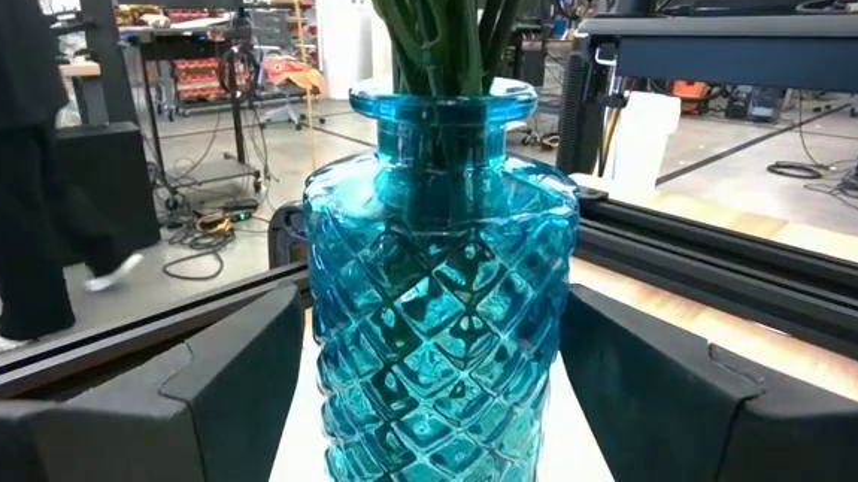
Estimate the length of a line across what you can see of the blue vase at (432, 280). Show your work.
Real size ≈ 4.9 cm
Edge pixels: (310, 282), (565, 279)
Size in the image = sqrt((565 - 310)^2 + (282 - 279)^2) = 255 px
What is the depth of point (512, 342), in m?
0.088
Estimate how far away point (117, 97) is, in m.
2.575
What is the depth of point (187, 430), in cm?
5.6
